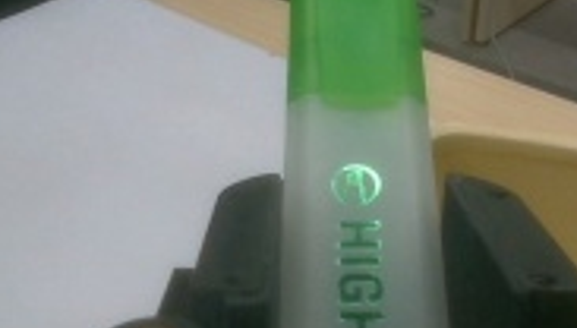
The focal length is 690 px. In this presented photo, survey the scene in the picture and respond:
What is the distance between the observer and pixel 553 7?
1.986 m

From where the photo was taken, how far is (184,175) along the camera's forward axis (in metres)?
0.358

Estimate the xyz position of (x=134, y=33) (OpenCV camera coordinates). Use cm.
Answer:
(-10.8, -9.1, 48.4)

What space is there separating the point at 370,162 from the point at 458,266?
1.8cm

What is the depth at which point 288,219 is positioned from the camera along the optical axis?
9.1 centimetres

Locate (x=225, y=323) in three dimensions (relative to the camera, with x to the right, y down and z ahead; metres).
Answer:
(-0.007, 0.017, 0.071)

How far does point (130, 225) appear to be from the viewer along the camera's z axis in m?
0.329

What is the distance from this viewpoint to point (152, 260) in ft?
1.017

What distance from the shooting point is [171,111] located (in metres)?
0.404

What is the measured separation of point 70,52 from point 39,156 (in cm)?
11.5

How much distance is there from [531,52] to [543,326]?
6.066 feet

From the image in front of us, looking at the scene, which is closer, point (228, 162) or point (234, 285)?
point (234, 285)

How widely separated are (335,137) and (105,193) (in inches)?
10.68

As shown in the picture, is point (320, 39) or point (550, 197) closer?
point (320, 39)

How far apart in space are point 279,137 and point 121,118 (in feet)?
0.310

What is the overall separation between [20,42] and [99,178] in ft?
0.572

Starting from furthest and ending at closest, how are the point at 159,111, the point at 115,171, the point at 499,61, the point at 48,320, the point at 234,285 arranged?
1. the point at 499,61
2. the point at 159,111
3. the point at 115,171
4. the point at 48,320
5. the point at 234,285

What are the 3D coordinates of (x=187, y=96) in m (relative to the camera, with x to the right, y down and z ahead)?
(-0.061, -0.041, 0.417)

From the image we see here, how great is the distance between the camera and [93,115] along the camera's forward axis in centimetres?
40.6

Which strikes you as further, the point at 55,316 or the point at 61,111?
the point at 61,111

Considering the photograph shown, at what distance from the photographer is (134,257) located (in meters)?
0.313

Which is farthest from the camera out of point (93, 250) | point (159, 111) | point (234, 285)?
point (159, 111)

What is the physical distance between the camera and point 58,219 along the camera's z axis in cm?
33.5
